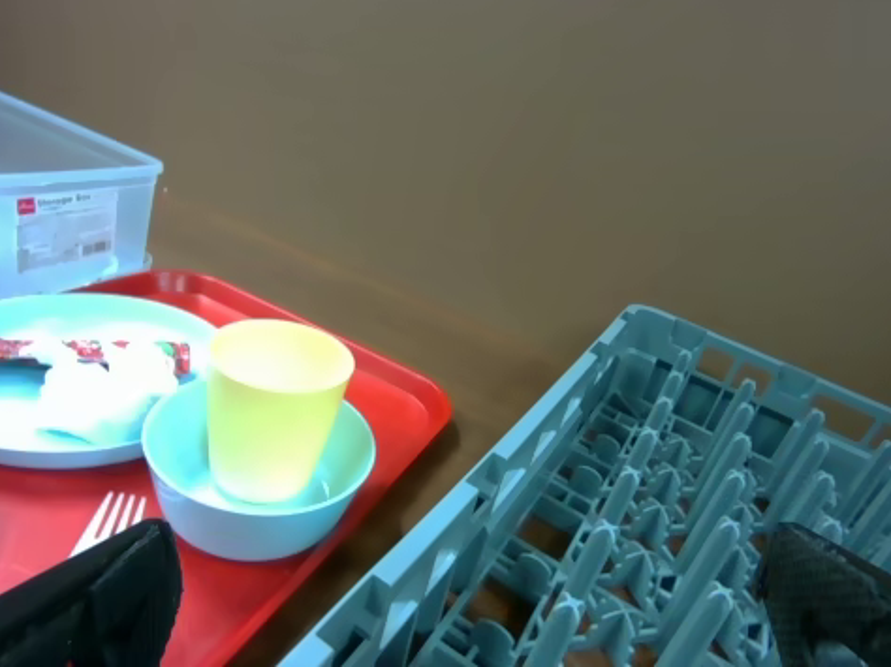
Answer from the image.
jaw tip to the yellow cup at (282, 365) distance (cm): 26.8
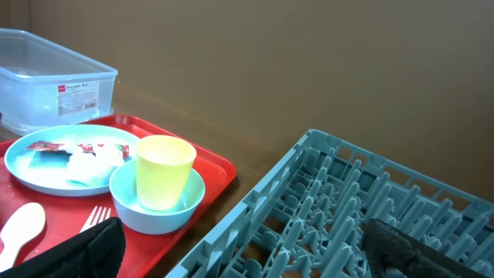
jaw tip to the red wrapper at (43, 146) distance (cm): 41.5
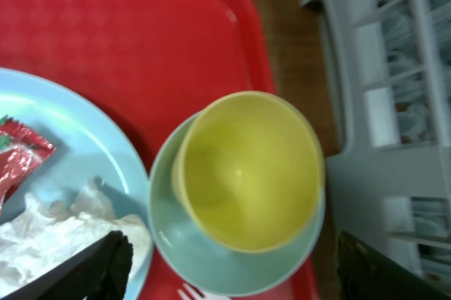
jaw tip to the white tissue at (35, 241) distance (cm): 10.4
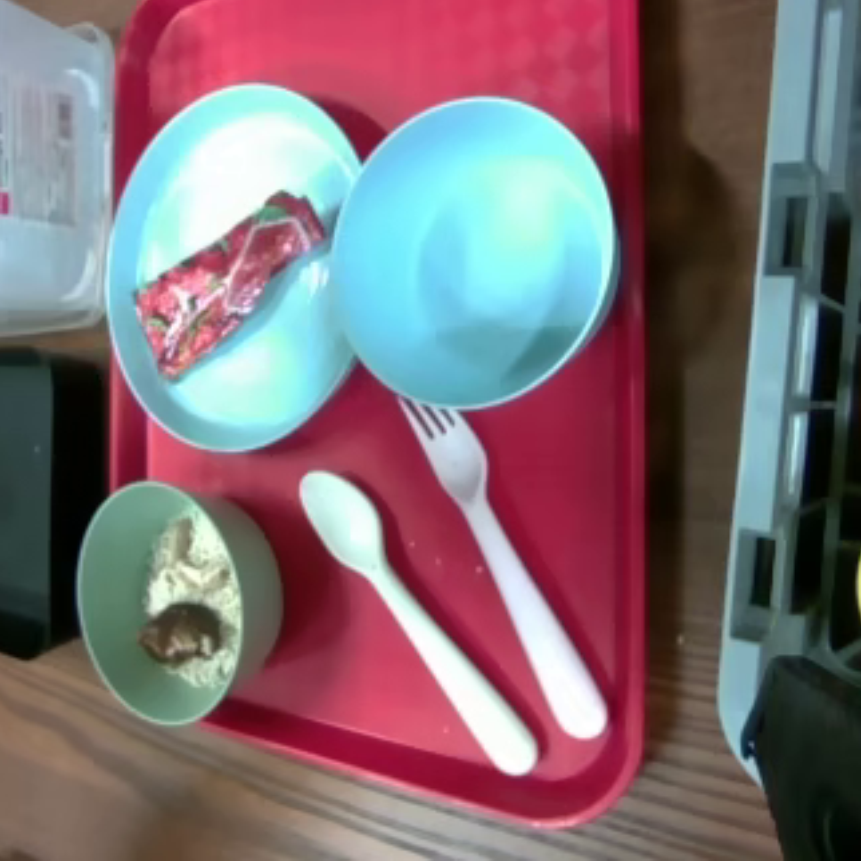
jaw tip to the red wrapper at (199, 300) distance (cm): 38.1
